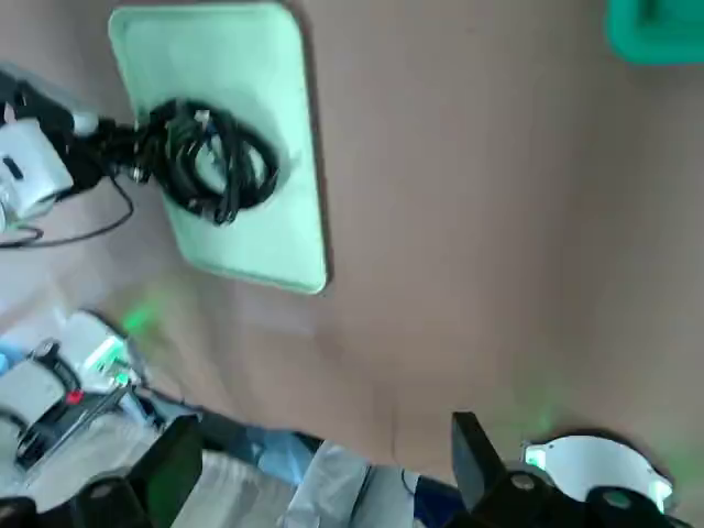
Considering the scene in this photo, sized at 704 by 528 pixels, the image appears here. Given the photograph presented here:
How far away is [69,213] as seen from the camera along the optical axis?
2.644 ft

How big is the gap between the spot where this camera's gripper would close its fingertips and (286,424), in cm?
83.2

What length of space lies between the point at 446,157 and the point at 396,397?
43.1 cm

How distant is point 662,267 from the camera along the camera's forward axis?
433 mm

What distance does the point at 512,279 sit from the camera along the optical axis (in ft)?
1.673

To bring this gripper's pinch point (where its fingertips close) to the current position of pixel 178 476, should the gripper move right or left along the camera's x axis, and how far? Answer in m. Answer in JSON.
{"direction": "left", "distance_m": 0.042}

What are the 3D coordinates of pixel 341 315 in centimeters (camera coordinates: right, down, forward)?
(-1.9, 7.6, 66.3)

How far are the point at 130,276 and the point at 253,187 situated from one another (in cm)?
43.6

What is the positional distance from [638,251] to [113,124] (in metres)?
0.628

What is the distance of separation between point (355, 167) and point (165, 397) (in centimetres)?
88.8

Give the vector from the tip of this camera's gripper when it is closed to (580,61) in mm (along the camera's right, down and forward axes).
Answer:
(205, -232, 210)

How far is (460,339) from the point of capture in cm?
59.3

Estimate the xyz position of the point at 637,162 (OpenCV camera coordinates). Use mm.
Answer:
(263, -96, 390)

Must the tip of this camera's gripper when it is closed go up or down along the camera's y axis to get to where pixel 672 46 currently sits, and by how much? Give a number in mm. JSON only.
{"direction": "up", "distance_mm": 221}

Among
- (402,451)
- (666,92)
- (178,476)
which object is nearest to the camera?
(178,476)

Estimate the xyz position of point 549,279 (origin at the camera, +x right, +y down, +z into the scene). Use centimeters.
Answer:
(22.7, 1.6, 49.1)

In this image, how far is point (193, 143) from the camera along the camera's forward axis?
21.77 inches

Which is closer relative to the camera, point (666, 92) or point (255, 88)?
point (666, 92)

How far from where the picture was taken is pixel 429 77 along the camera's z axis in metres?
0.421

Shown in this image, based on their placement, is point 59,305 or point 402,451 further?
point 59,305

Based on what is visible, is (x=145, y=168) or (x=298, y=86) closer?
(x=298, y=86)

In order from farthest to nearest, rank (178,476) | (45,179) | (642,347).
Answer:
1. (642,347)
2. (45,179)
3. (178,476)

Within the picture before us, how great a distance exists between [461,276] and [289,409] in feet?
1.725

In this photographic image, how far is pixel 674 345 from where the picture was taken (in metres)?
0.474

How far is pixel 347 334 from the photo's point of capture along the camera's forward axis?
0.685m

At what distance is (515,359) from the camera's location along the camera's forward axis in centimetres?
57.4

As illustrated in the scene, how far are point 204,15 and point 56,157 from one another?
225mm
